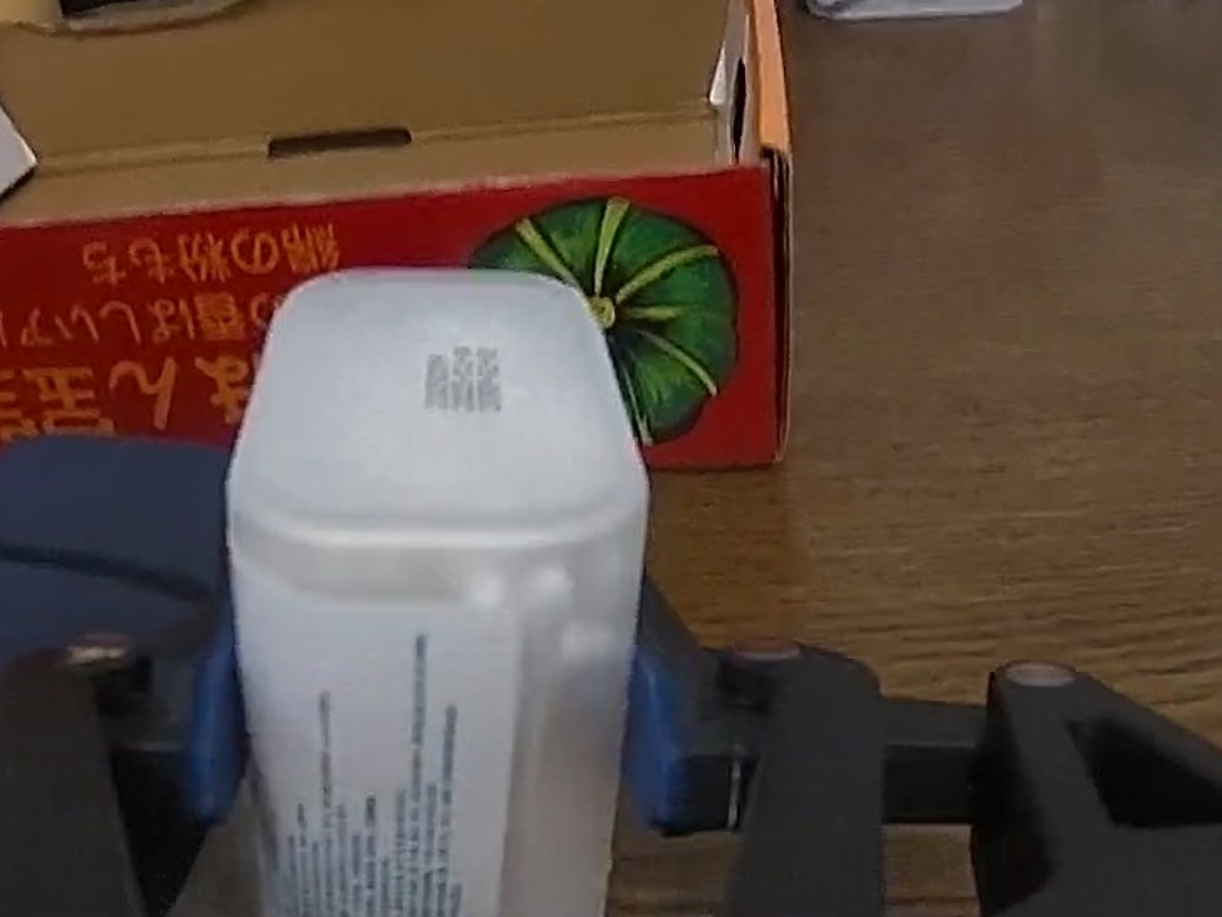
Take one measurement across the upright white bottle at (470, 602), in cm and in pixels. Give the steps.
Actual size ≈ 3.4 cm
Edges: (232, 602), (638, 602)
Apparent size = 638 - 232 = 406 px
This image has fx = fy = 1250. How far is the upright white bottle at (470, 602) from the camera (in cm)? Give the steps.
Distance = focal length * actual size / apparent size = 1250 * 3.4 / 406 = 10.5 cm
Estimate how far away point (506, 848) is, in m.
0.11
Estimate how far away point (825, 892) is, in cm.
6.2
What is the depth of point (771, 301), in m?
0.24
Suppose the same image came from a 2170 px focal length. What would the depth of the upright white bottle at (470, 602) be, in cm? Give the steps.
Distance = focal length * actual size / apparent size = 2170 * 3.4 / 406 = 18.2 cm
